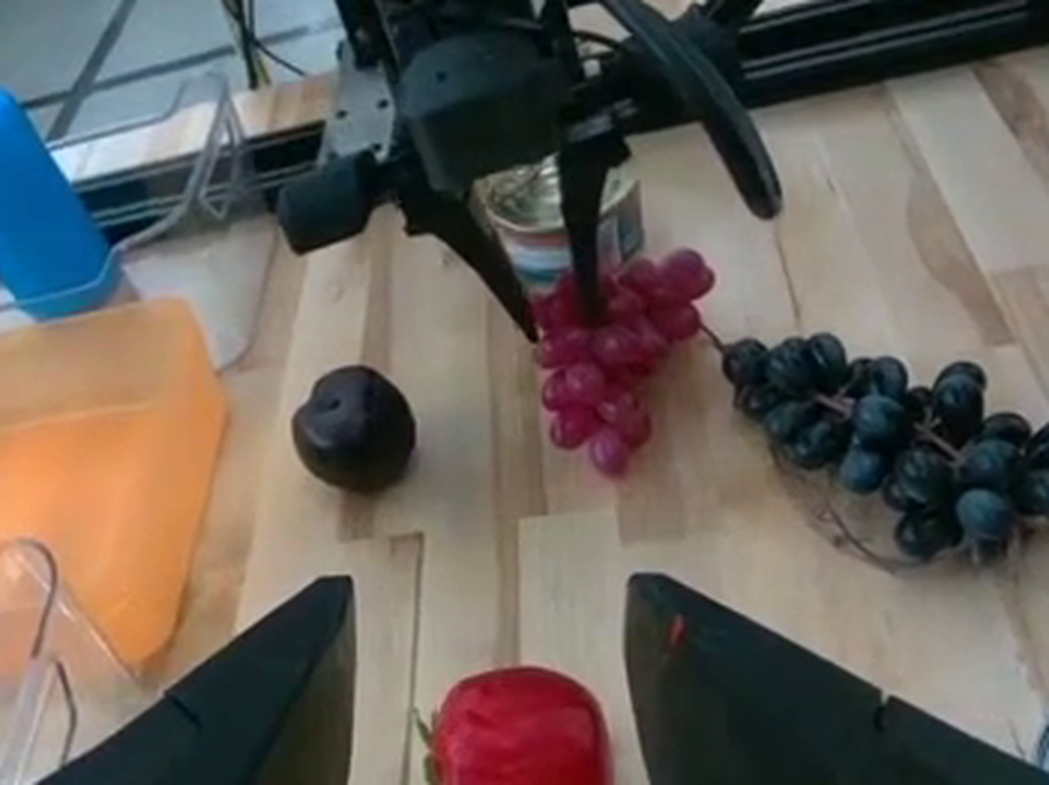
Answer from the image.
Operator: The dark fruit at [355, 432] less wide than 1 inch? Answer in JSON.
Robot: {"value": false}
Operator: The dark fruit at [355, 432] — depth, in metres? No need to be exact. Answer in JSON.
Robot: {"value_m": 0.44}
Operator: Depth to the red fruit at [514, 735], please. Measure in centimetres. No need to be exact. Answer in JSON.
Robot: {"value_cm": 31}
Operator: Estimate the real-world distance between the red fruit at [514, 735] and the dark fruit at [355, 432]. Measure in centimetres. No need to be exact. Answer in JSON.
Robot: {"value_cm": 18}
